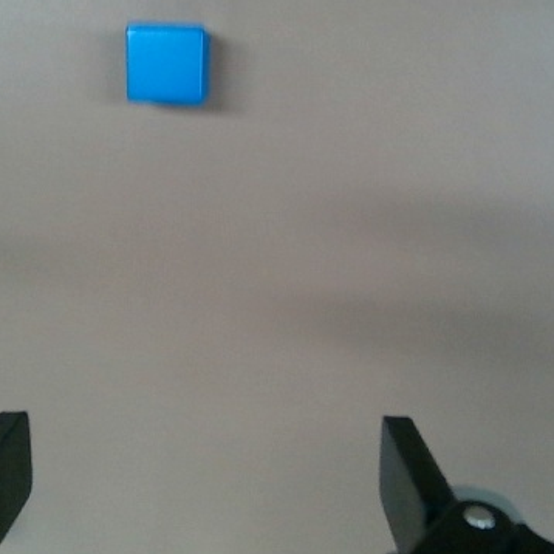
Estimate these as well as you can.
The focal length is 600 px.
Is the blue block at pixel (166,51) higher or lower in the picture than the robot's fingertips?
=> Higher.
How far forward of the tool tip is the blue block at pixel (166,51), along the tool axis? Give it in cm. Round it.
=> 24 centimeters.
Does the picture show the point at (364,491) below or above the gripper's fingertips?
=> Below.
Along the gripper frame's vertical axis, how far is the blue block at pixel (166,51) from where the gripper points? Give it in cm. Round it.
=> Up by 14 centimeters.
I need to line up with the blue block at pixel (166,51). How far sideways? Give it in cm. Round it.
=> Left by 4 centimeters.
